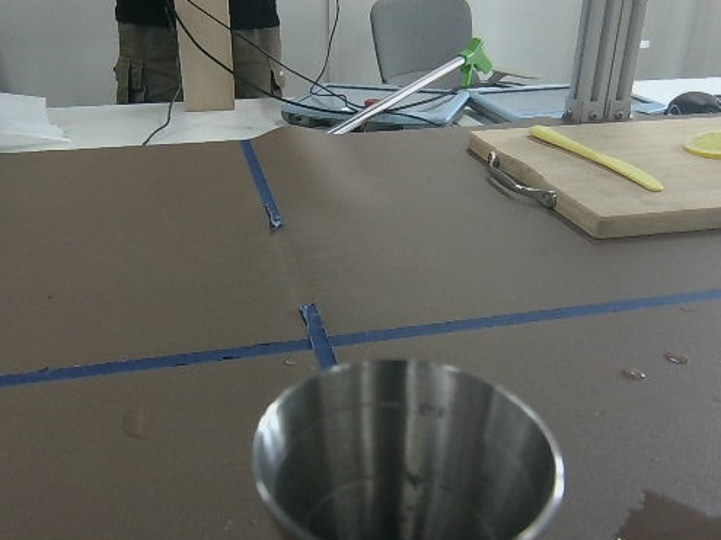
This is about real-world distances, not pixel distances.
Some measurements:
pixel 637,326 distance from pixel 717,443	9.4 cm
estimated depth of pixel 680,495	26.0 cm
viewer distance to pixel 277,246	45.9 cm
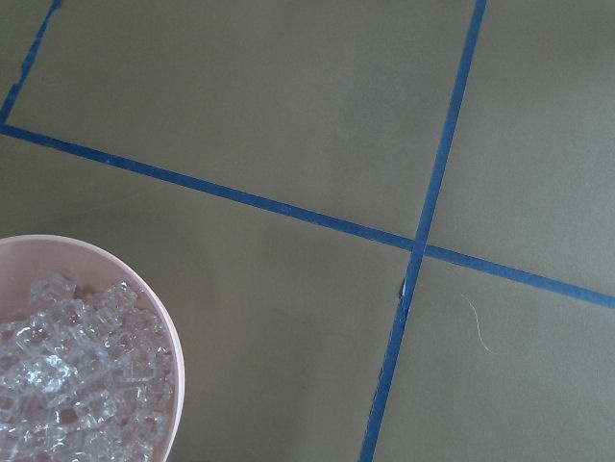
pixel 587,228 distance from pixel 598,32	19.6 cm
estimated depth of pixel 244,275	38.1 cm
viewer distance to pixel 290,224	39.0 cm
